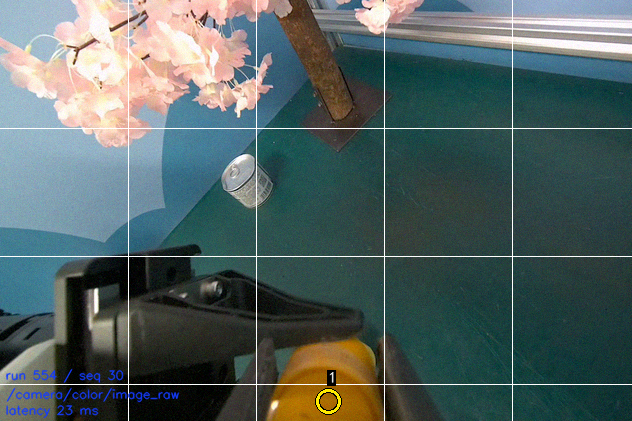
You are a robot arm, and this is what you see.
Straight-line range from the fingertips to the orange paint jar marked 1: 2.5 cm.
